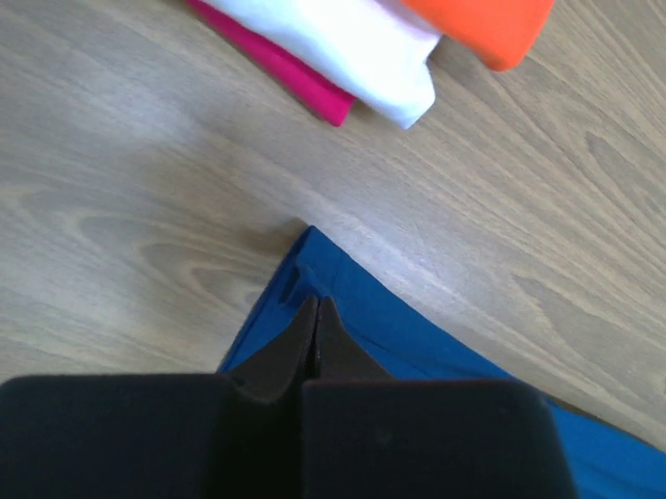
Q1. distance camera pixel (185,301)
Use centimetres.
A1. Around 19 centimetres.

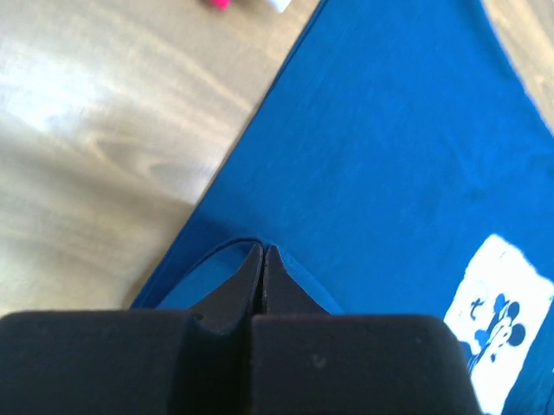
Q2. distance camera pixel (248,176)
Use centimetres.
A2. Around 21 centimetres.

